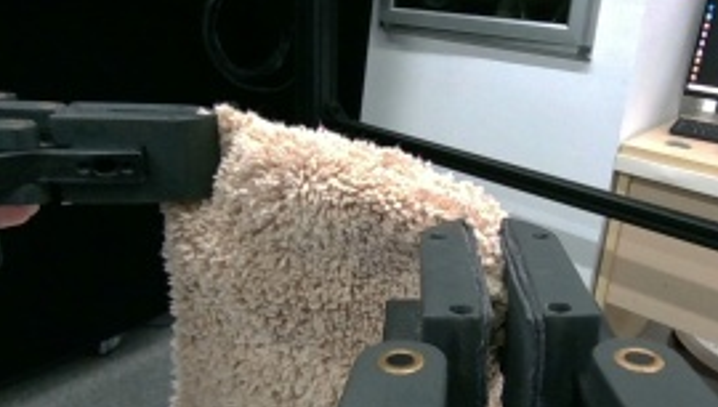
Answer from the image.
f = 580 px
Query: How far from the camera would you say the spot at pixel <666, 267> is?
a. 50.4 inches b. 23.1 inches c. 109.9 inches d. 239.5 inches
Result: a
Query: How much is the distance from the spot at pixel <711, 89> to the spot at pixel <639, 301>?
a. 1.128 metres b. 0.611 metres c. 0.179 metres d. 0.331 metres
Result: b
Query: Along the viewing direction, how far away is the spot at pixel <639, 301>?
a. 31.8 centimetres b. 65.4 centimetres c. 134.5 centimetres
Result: c
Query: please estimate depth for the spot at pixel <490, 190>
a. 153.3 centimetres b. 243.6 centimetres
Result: a
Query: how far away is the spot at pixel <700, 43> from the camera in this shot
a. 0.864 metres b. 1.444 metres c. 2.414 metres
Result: b
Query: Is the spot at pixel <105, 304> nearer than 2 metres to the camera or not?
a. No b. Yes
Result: b
